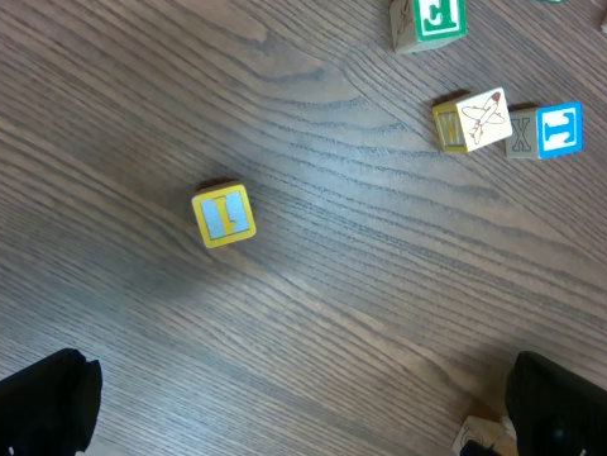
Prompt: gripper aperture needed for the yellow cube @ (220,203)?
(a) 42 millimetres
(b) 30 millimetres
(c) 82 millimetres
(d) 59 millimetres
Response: (b)

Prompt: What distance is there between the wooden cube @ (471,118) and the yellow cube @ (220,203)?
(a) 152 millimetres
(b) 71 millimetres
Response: (a)

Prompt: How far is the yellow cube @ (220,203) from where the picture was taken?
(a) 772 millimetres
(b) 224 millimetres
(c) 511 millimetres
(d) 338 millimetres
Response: (b)

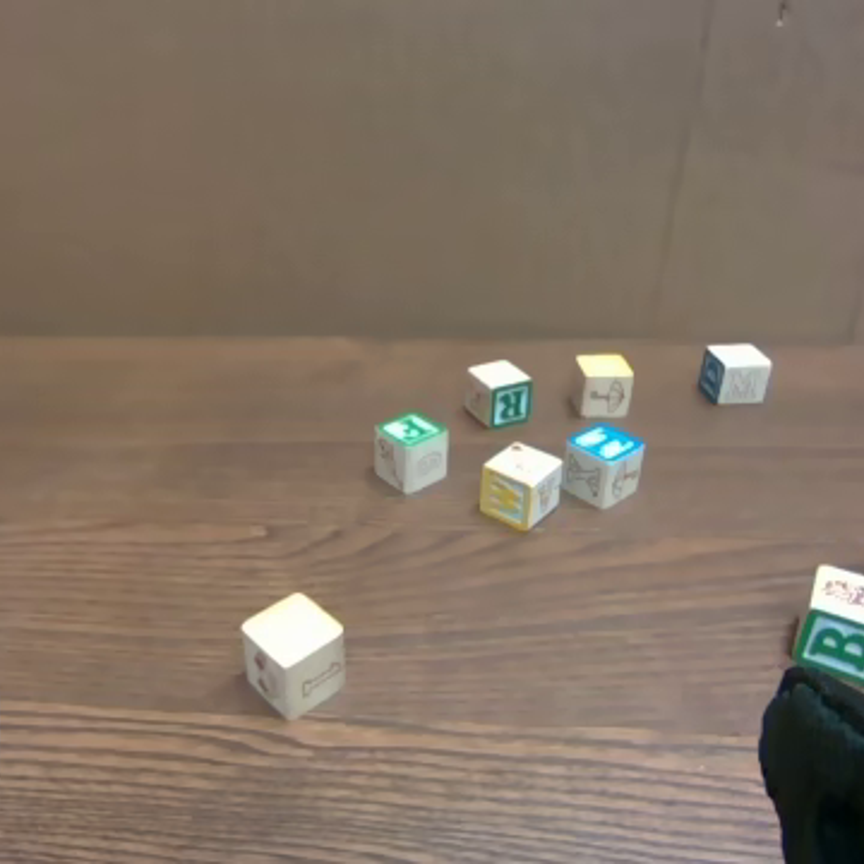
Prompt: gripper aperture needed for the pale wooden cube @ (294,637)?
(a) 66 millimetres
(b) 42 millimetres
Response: (b)

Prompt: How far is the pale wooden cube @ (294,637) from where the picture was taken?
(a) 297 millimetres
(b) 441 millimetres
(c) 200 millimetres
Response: (a)

